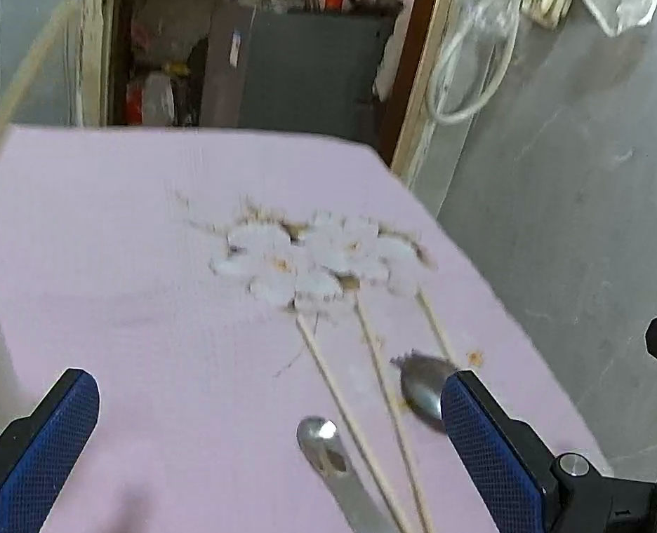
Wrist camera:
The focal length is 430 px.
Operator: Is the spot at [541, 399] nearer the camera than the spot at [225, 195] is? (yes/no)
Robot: Yes
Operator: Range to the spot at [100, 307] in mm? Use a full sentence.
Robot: The spot at [100, 307] lies at roughly 233 millimetres from the camera.
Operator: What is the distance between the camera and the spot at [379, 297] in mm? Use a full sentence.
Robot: Relative to the camera, the spot at [379, 297] sits at a depth of 307 millimetres.
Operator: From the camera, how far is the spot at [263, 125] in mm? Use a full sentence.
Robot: The depth of the spot at [263, 125] is 1186 millimetres.
